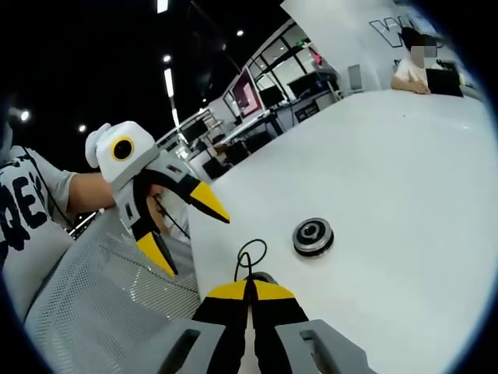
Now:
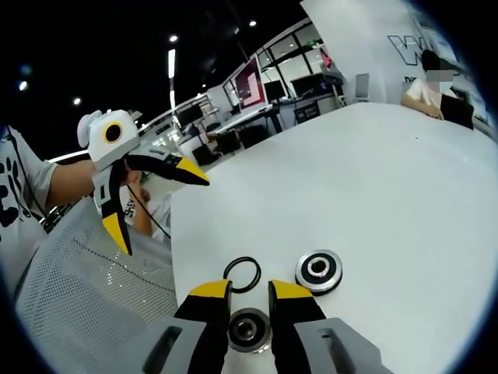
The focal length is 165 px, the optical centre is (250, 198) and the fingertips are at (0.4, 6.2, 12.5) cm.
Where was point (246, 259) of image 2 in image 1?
[255, 240]
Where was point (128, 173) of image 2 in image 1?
[151, 186]
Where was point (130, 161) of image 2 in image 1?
[150, 175]
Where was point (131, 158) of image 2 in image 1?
[150, 172]
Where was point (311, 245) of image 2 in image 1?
[307, 219]
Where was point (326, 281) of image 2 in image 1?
[318, 240]
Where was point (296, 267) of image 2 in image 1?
[293, 234]
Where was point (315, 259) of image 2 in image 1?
[308, 225]
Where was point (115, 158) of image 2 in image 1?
[132, 174]
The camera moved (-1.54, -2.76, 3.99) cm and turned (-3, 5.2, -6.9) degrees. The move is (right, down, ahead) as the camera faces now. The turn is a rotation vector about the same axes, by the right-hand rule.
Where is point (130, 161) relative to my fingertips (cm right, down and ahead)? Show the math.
In image 1: (150, 175)
Lens distortion: too large to triangulate
Depth by eye: about 18.6 cm
Right of the camera: about -17.2 cm
Down from the camera: about -5.3 cm
From the fingertips = (right, down, depth) - fingertips = (-17.2, -5.3, 18.6) - (0.4, 6.2, 12.5) = (-17.6, -11.5, 6.1) cm
If I closed now, would that point be between the fingertips? no
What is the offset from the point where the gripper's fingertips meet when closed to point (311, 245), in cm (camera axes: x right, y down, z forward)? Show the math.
In image 1: (307, 219)
Lens distortion: too large to triangulate
Depth by eye: about 16.7 cm
Right of the camera: about 6.7 cm
Down from the camera: about 5.1 cm
From the fingertips = (right, down, depth) - fingertips = (6.7, 5.1, 16.7) - (0.4, 6.2, 12.5) = (6.3, -1.1, 4.2) cm
If I closed now, would that point be between the fingertips? no
